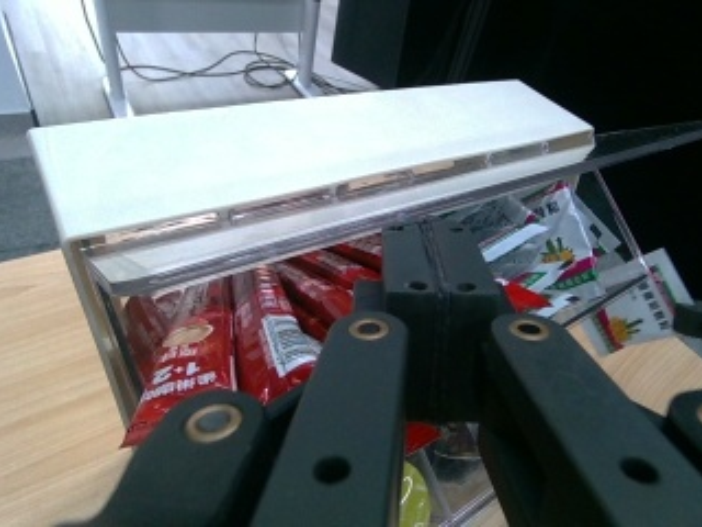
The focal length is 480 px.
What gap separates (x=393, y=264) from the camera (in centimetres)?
9.9

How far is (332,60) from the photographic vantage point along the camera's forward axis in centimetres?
221.1

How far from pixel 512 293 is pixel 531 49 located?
1.43 m

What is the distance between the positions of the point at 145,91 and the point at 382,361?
2129mm

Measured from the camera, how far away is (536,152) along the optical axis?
24.8cm

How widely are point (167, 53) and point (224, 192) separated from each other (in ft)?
7.62

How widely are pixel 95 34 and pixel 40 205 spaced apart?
117.6 centimetres

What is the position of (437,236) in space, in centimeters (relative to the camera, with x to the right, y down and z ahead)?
(2.2, -0.7, 12.1)

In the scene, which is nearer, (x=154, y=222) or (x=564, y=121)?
(x=154, y=222)

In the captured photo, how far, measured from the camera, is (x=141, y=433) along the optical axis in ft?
0.36

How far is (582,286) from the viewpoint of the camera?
0.812ft

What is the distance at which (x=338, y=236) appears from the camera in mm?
161

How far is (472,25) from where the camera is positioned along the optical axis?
1501 mm

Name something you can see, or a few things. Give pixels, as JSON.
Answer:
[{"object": "raised clear lid", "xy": [652, 137]}]

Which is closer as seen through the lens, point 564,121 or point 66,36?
point 564,121

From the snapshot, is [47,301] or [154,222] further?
[47,301]

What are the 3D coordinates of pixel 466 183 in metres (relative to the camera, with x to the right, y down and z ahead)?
(0.053, -0.037, 0.215)

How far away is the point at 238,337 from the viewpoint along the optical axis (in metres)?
0.17
